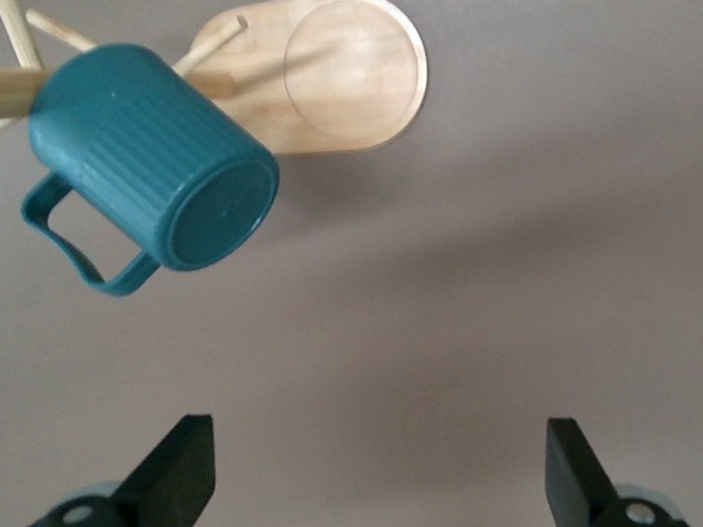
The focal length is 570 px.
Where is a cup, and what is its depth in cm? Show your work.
Location: (146, 165)
Endpoints: (38, 98), (224, 257)
Apparent size = √((224 − 38)² + (257 − 98)²) = 245 px
Actual size ≈ 11.7 cm
Distance from the camera = focal length × actual size ÷ apparent size = 570 × 11.7 ÷ 245 = 27.2 cm
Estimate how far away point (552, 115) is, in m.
0.500
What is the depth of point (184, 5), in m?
0.501
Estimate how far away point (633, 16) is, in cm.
47.5
